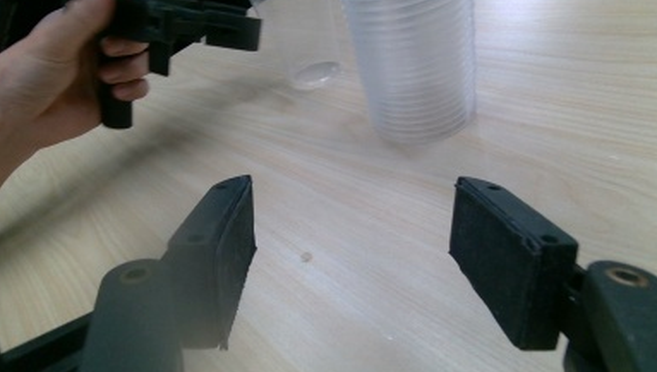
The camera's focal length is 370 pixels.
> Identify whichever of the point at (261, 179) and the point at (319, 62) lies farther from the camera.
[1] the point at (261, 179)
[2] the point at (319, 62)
[2] the point at (319, 62)
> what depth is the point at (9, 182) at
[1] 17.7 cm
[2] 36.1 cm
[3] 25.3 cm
[2] 36.1 cm
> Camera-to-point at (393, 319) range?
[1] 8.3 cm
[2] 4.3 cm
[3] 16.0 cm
[3] 16.0 cm
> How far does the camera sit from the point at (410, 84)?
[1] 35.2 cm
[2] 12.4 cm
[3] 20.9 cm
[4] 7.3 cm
[3] 20.9 cm
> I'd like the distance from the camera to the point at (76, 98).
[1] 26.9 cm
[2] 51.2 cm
[1] 26.9 cm
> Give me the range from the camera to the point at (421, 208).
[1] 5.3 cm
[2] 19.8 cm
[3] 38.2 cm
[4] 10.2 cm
[2] 19.8 cm
